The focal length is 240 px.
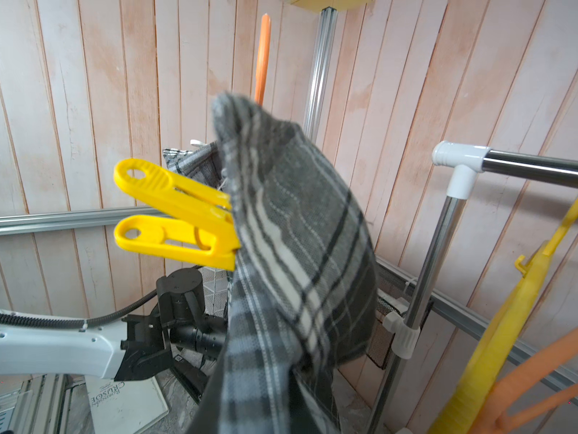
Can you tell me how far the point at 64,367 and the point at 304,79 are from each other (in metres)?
0.823

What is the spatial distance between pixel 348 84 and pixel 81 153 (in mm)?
709

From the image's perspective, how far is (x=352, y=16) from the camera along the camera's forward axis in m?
0.693

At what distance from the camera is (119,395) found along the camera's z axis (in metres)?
0.560

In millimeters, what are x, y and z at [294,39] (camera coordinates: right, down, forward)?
(10, -476, 701)

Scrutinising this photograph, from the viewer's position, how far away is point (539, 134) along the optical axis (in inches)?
17.92

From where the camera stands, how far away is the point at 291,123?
7.5 centimetres

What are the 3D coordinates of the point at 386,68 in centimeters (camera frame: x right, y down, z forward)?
(23.0, -33.8, 62.8)

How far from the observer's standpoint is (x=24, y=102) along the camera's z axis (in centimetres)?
39.7

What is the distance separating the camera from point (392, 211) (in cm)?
66.8

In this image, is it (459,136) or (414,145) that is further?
(414,145)

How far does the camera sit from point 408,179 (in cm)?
62.9

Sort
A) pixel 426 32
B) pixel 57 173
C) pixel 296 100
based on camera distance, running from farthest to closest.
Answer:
pixel 296 100 > pixel 426 32 > pixel 57 173

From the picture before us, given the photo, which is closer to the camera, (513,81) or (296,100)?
(513,81)

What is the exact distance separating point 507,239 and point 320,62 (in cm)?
60.5

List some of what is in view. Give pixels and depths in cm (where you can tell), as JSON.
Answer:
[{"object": "grey plaid shirt", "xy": [296, 244]}, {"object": "clothes rail", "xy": [540, 169], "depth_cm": 27.4}, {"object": "yellow clothespin", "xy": [176, 221], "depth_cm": 9.4}]

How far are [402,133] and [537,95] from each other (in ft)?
0.692

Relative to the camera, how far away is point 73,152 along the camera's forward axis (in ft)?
1.531
